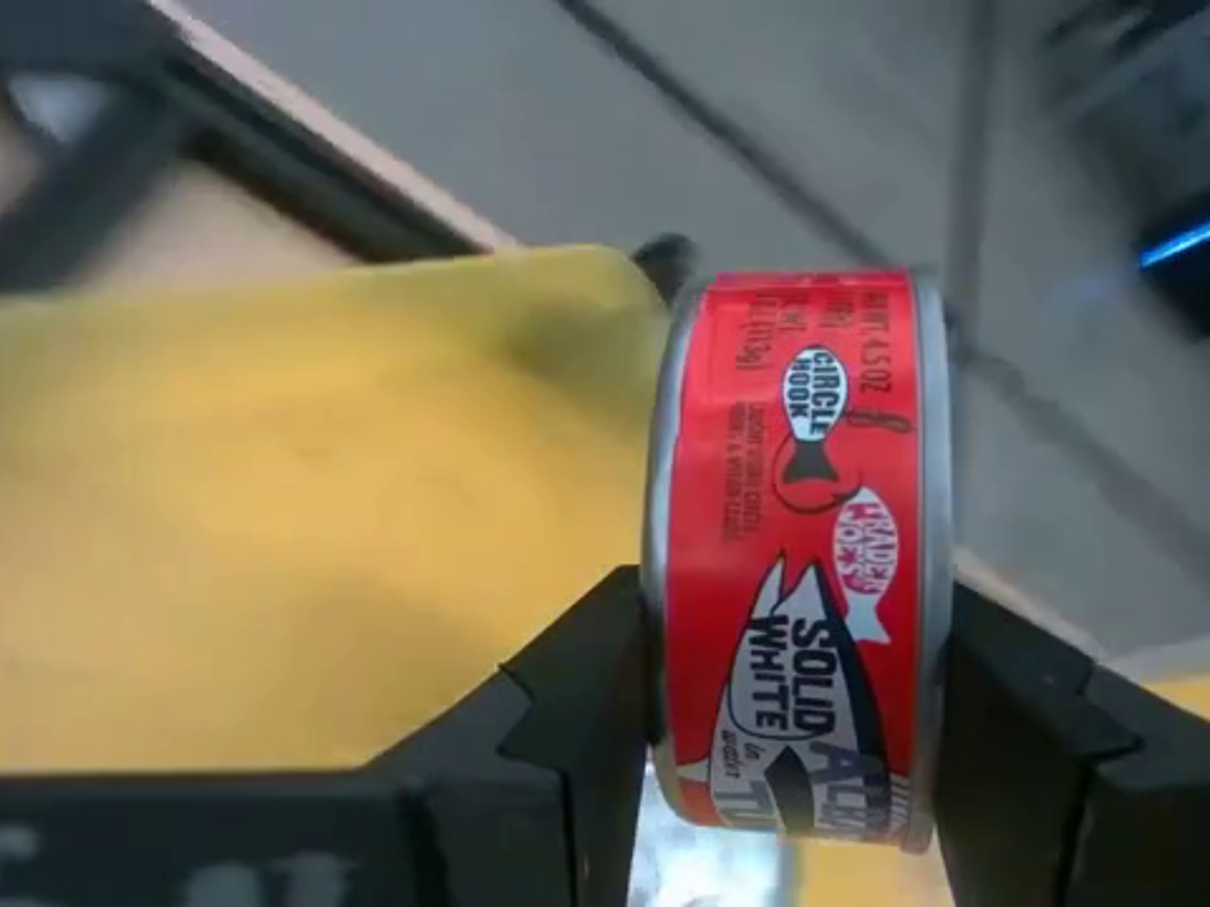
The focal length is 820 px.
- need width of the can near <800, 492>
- roughly 3.4 centimetres
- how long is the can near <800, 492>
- roughly 7.0 centimetres
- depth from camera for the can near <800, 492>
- roughly 8.9 centimetres
